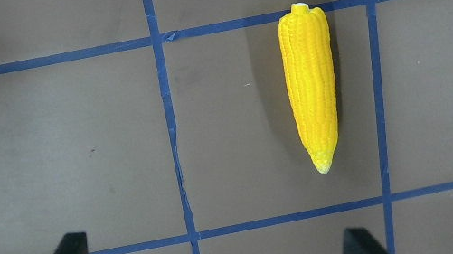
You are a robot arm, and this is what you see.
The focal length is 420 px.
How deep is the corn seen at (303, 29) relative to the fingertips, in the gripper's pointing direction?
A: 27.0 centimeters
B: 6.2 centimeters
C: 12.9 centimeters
A: 27.0 centimeters
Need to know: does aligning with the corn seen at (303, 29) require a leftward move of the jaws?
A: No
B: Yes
A: No
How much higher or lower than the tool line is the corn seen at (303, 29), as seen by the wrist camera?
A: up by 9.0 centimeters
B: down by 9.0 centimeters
A: up by 9.0 centimeters
